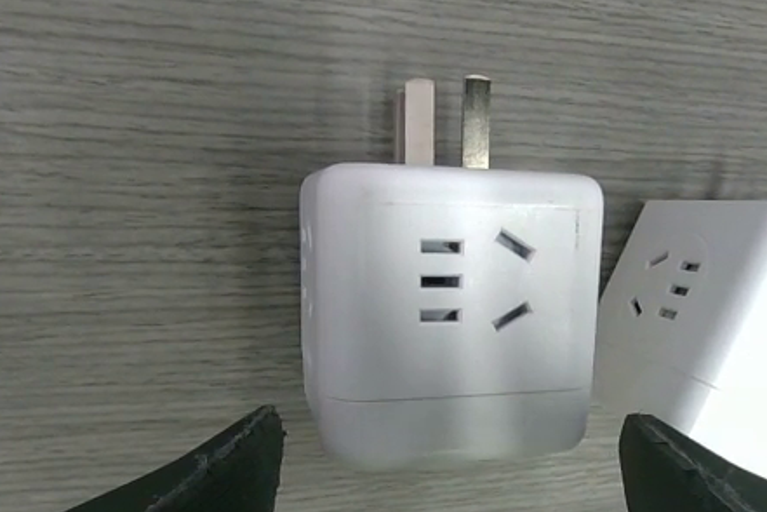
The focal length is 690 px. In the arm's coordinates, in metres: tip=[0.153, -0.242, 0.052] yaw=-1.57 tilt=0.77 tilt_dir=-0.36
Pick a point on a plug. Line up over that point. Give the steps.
Plug: pixel (449, 279)
Spot straight below the gripper: (457, 432)
Gap right in the image ≈ -0.007 m
Gap up in the image ≈ 0.034 m
Image right, in the arm's axes = (cos(yaw), sin(yaw)) = (cos(-1.57), sin(-1.57)) = (0.001, -1.000)
Image up, in the arm's axes = (-sin(yaw), cos(yaw)) = (1.000, 0.001)
Move = gap right · image right + gap up · image up = -0.007 · (0.001, -1.000) + 0.034 · (1.000, 0.001) = (0.034, 0.007) m
New position = tip + move = (0.153, -0.242) + (0.034, 0.007) = (0.187, -0.235) m
Distance to move = √(0.034² + 0.007²) = 0.035 m
Lined up before moving (within 0.02 m)? 0.035 ≥ 0.02, so no
